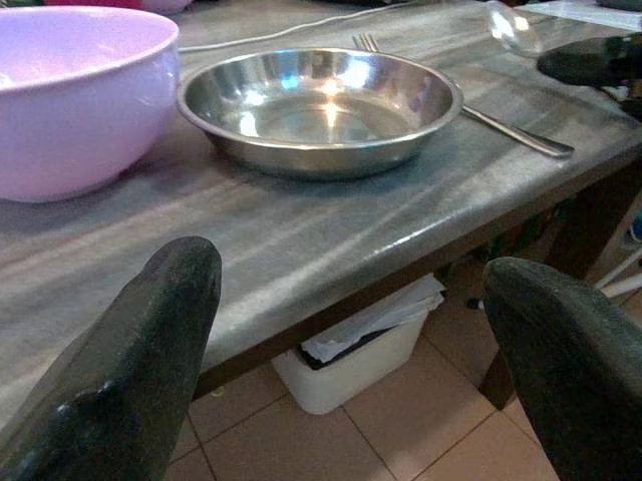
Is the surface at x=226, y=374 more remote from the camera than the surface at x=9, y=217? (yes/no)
no
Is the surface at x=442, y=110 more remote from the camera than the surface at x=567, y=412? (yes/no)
yes
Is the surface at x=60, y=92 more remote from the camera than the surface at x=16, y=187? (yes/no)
no
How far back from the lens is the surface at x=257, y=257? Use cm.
17.2
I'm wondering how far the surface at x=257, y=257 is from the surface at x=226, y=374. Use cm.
4.8
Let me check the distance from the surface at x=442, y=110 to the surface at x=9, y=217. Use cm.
23.1
